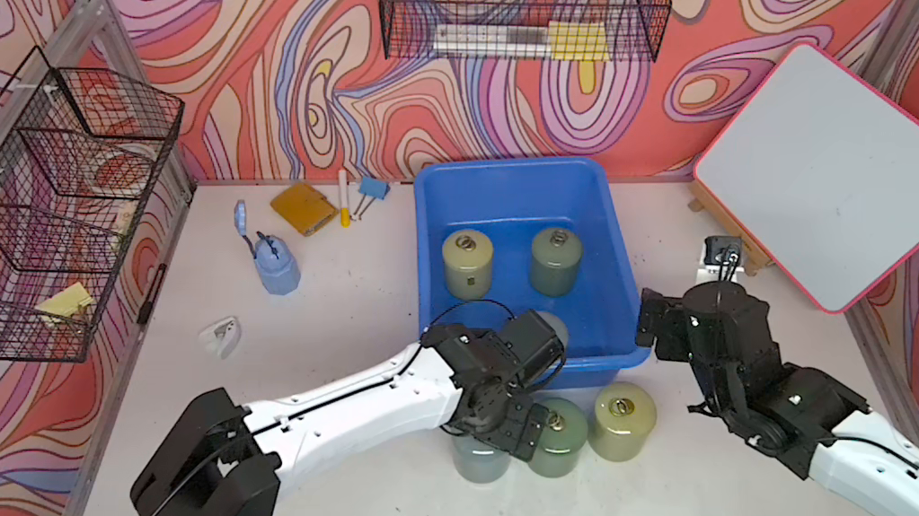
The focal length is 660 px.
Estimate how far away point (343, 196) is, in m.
1.19
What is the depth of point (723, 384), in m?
0.61
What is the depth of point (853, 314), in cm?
106.5
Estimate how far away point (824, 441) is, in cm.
52.1
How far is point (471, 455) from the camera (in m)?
0.83
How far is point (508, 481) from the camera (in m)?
0.88
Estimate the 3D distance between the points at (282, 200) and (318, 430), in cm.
77.0
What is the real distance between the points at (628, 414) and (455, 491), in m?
0.25
